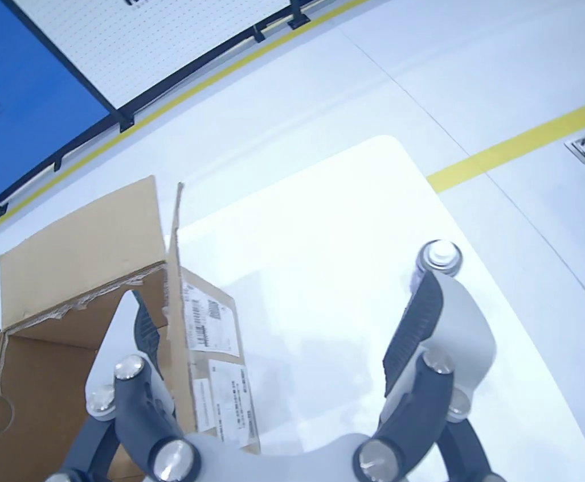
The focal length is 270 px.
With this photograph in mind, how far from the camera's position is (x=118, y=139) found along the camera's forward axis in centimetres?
212.6

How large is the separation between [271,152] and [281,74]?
667 millimetres

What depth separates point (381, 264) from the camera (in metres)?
0.392

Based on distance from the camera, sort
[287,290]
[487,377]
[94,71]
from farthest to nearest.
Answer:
[94,71] > [287,290] > [487,377]

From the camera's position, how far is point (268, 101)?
5.788ft

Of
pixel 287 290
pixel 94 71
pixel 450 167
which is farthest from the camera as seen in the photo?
pixel 94 71

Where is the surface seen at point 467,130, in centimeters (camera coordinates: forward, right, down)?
(124.5, 78.8, -49.5)

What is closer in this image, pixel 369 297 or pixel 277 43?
pixel 369 297

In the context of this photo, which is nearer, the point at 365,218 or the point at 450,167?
the point at 365,218

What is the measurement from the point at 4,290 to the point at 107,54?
6.916 feet

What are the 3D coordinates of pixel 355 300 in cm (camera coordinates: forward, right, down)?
(38.1, 8.6, 8.8)

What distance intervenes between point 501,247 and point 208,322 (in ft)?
3.222

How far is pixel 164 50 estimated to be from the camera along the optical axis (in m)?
1.923

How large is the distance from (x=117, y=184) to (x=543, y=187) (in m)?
2.299

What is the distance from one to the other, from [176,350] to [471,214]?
1075mm

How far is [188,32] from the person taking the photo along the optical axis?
190.0cm

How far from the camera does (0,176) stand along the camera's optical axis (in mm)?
2074

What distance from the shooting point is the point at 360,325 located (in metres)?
0.364

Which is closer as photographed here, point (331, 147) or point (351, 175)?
point (351, 175)

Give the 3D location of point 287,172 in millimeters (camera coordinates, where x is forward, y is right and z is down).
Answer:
(1459, -35, -340)

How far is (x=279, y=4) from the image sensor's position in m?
1.959

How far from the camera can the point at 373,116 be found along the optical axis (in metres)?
1.450

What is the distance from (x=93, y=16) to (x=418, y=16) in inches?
78.48
